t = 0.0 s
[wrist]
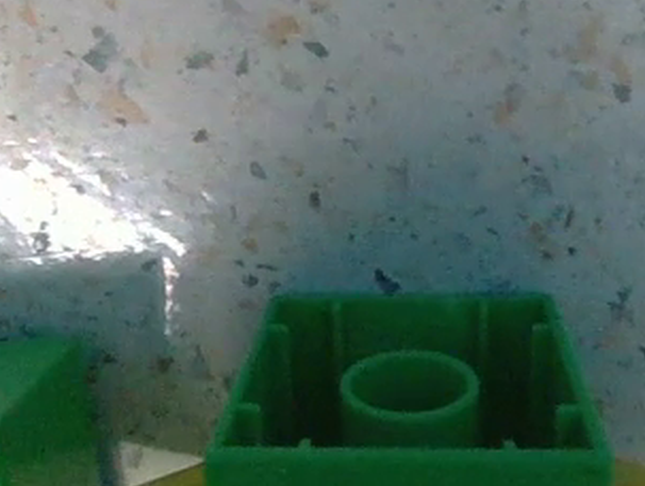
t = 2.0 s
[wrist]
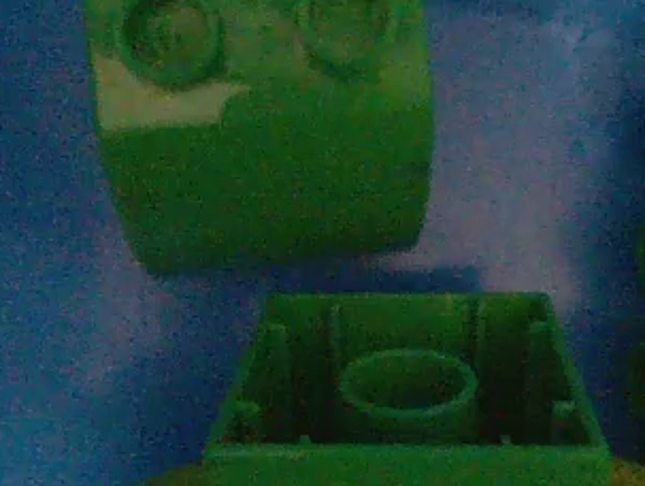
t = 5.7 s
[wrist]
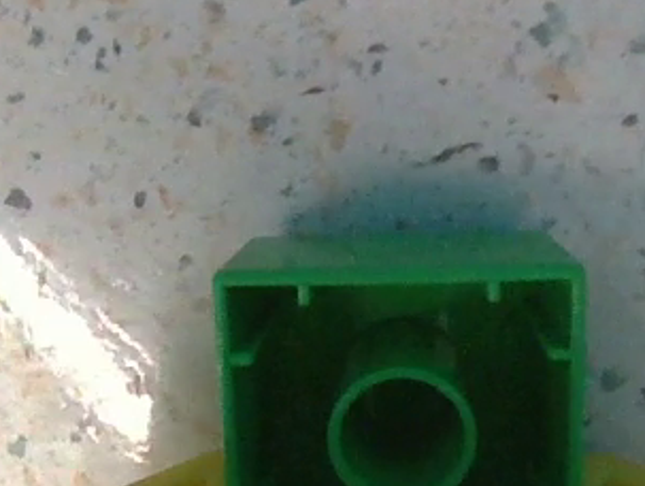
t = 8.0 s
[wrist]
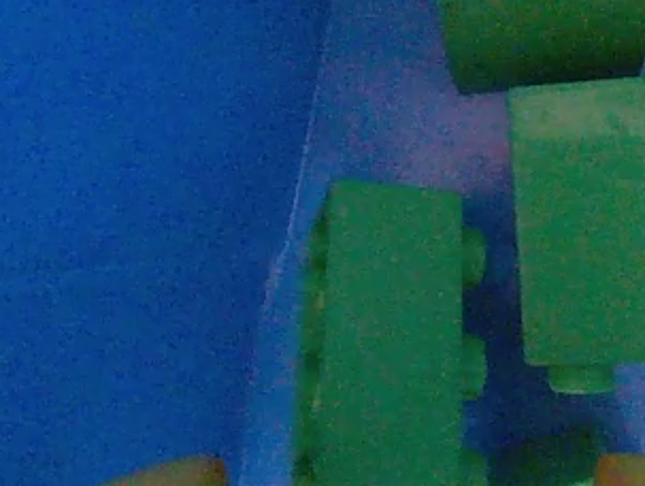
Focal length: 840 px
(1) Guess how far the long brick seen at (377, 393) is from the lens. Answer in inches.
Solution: Roughly 4.2 inches
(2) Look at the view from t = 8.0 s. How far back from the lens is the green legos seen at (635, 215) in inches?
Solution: Roughly 4.3 inches
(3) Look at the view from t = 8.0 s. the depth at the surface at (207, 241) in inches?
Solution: Roughly 4.8 inches
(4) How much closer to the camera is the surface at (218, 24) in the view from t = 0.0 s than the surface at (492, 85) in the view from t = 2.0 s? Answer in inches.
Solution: 0.8 inches
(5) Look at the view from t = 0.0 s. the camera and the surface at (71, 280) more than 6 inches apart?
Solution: Nope
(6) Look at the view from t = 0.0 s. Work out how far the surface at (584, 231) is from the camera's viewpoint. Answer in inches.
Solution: Roughly 3.5 inches
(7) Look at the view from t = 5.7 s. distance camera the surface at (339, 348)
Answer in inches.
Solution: Roughly 3.5 inches
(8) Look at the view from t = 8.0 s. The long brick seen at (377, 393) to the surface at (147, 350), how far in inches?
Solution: Roughly 1.2 inches
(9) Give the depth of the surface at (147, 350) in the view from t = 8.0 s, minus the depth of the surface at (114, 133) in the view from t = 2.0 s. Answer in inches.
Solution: 1.3 inches
